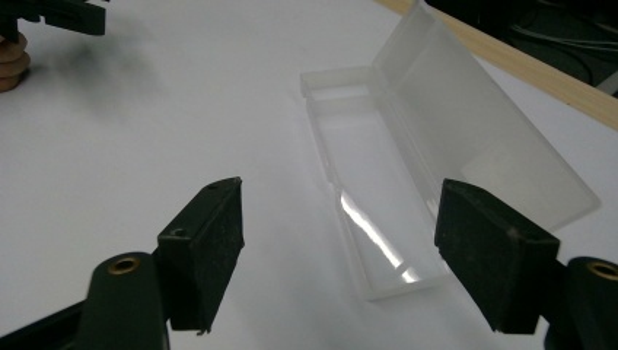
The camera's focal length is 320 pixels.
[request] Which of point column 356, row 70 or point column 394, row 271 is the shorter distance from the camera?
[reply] point column 394, row 271
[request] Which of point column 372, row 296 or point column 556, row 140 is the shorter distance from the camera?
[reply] point column 372, row 296
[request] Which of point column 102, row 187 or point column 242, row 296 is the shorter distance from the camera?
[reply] point column 242, row 296
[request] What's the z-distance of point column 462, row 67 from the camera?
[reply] 8.9 in
